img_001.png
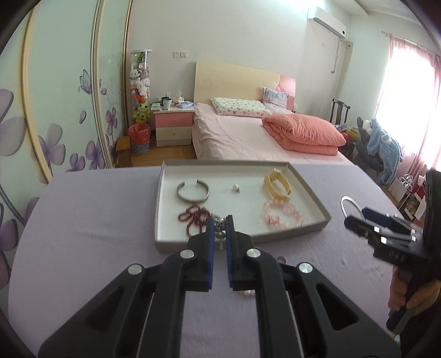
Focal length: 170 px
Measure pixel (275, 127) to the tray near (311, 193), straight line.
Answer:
Around 1.27 m, point to point.
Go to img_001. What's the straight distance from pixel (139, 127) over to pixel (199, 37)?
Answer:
It comes to 1.34 m.
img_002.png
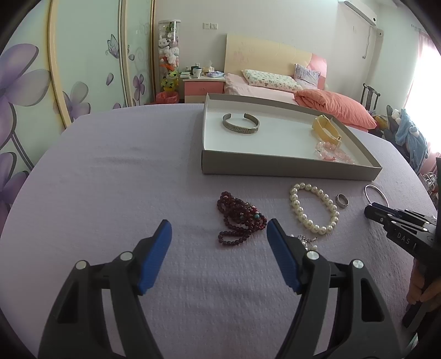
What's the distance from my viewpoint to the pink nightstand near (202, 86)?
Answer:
Estimated at 1.65 m.
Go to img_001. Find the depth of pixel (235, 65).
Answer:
1.78 m or so.
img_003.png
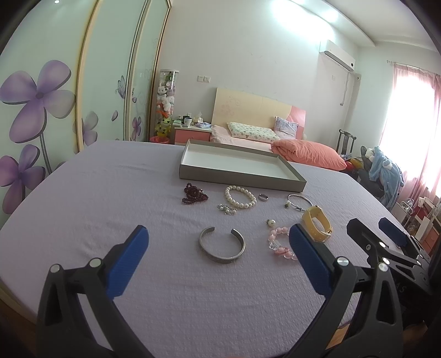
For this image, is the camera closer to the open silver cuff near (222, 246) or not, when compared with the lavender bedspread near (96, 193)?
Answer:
yes
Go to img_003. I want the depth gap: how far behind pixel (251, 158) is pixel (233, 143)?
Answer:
Just about 1.17 m.
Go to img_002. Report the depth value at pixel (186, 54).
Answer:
That's 1.61 m.
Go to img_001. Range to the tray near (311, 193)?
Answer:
It's 0.35 m away.
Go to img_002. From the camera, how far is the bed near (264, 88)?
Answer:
Around 1.53 m.
